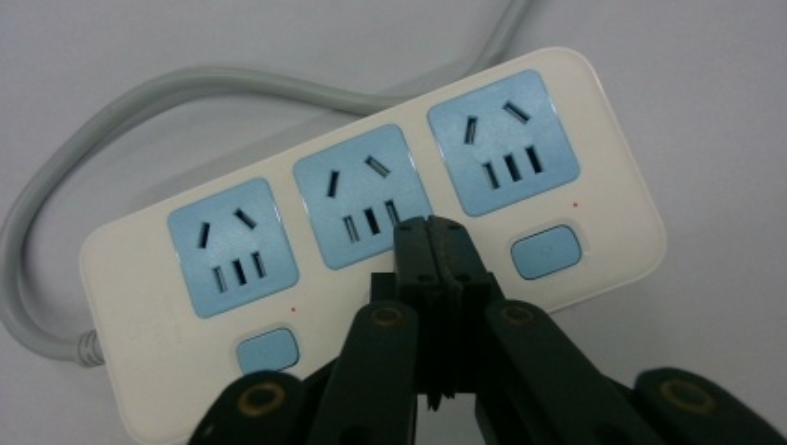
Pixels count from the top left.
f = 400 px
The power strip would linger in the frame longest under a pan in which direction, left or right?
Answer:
Left
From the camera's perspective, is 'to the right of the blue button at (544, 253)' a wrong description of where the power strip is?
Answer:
Yes
